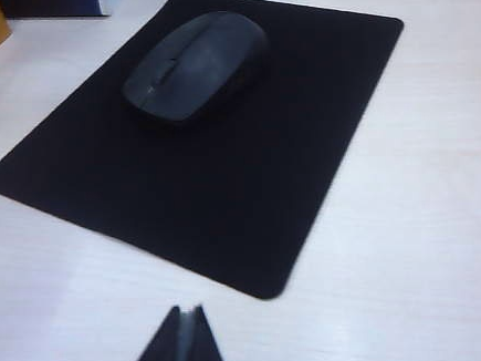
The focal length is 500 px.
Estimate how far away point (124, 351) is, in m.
0.203
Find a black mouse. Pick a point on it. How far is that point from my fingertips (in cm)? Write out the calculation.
Where the fingertips would meet: pixel (186, 315), depth ≈ 9.6 cm
Black mouse: pixel (216, 53), depth ≈ 29.4 cm
Forward = object depth - fingertip depth = 29.4 - 9.6 = 19.8 cm
Right of the fingertips ≈ -0.1 cm
Down from the fingertips ≈ -7.5 cm
Total distance = √(forward² + right² + down²) = √(19.8² + (-0.1)² + (-7.5)²) = 21.2 cm
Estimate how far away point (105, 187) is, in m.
0.266
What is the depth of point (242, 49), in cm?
29.9
